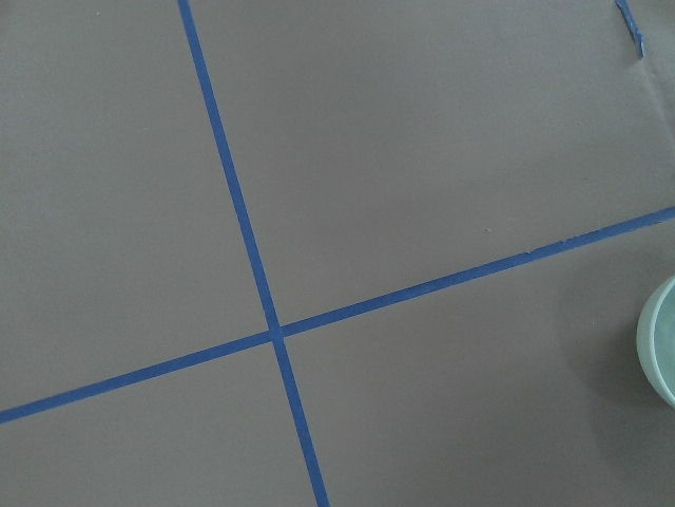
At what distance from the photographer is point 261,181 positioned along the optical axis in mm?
450

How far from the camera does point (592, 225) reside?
441 mm

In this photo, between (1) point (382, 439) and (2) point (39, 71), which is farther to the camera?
(2) point (39, 71)

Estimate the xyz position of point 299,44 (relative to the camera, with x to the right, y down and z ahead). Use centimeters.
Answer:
(-3.7, -20.1, 46.7)

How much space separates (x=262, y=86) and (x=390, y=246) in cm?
19.4

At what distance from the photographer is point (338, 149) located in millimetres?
453

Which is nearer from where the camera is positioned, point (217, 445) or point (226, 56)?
point (217, 445)

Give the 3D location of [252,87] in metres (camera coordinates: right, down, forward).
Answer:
(-0.080, -0.159, 0.462)

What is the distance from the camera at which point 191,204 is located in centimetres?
44.8

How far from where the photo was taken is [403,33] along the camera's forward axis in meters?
0.467

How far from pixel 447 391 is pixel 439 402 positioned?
12mm

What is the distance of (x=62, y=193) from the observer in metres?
0.450

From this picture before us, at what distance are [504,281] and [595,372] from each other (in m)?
0.109

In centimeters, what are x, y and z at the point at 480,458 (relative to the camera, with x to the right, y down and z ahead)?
(12.1, 17.1, 41.6)

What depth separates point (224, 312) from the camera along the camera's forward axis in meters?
0.434

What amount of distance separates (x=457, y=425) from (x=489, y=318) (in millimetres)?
96

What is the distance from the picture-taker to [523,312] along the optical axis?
43.2cm

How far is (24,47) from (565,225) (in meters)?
0.537

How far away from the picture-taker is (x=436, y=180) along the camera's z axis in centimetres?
44.8

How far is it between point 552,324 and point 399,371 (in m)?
0.140

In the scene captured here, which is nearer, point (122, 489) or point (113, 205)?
point (122, 489)
